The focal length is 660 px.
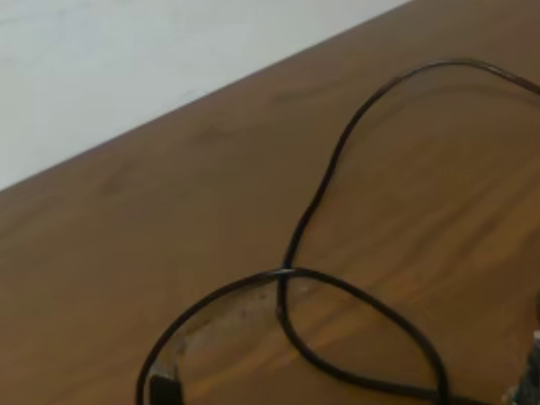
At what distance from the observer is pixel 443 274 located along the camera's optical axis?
13.74 inches

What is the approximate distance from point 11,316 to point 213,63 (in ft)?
0.96

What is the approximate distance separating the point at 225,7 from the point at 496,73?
0.23m

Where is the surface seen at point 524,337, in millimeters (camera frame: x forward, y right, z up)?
(306, 109, -58)

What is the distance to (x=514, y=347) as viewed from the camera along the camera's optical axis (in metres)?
0.30

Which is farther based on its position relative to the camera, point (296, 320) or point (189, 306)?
point (189, 306)

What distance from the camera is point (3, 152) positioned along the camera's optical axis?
568 millimetres

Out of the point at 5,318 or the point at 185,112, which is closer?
the point at 5,318

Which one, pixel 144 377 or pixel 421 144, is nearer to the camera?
pixel 144 377

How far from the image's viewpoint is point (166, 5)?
0.56 meters

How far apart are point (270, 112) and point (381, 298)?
0.24m

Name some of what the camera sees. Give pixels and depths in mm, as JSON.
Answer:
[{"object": "pale wall", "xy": [35, 41], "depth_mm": 534}]

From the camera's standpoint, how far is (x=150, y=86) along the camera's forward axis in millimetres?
588

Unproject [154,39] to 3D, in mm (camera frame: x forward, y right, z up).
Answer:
(569, -103, 144)

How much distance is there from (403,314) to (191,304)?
0.398 feet

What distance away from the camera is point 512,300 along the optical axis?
32.4cm

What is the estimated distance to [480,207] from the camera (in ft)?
1.25

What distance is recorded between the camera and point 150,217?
474 mm
